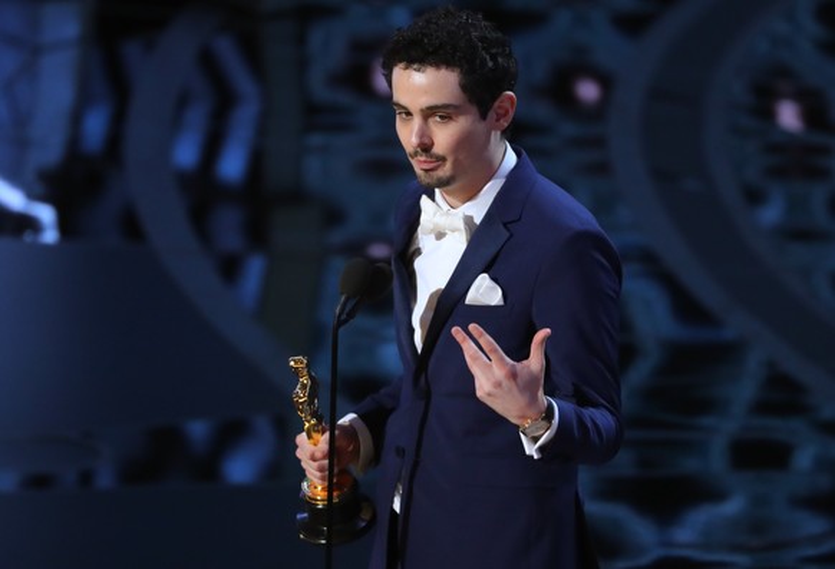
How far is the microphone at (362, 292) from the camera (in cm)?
1213.9
